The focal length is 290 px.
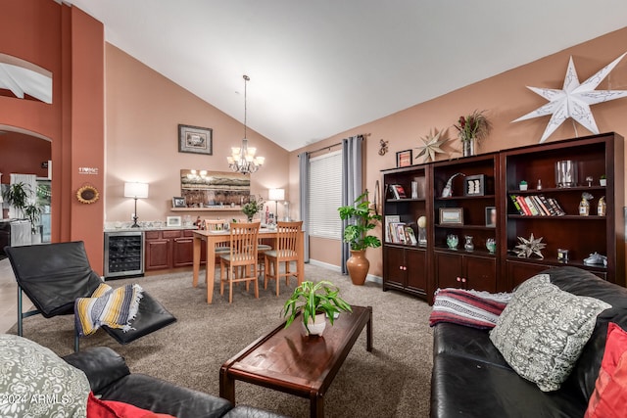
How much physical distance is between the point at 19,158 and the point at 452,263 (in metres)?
10.0

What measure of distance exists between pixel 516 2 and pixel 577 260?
2338mm

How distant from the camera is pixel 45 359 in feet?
2.66

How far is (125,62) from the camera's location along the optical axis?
207 inches

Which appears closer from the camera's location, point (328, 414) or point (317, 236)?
point (328, 414)

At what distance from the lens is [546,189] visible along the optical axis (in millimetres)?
2588

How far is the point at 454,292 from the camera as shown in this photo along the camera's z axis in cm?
215

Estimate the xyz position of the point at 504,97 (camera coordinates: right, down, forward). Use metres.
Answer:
(2.06, -1.21, 3.10)

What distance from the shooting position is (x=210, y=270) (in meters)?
3.57

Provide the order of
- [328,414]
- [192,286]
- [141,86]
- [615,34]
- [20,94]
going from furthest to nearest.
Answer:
[20,94] → [141,86] → [192,286] → [615,34] → [328,414]

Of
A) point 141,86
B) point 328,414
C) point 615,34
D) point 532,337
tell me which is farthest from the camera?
point 141,86

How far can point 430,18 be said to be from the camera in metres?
2.75

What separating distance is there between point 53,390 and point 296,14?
3615mm

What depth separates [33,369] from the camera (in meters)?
0.74

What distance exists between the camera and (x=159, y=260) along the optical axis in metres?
5.03

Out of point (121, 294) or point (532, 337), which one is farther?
point (121, 294)

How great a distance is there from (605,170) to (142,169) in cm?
641

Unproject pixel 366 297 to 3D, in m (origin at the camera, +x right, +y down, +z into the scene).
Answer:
(0.71, 1.17, 3.80)

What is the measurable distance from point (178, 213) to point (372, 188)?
3.86m

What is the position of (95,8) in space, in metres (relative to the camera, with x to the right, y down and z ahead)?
(-3.24, -2.98, 4.25)

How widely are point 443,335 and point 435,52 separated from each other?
2.86 m

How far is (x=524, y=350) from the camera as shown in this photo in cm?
132

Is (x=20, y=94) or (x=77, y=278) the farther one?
(x=20, y=94)
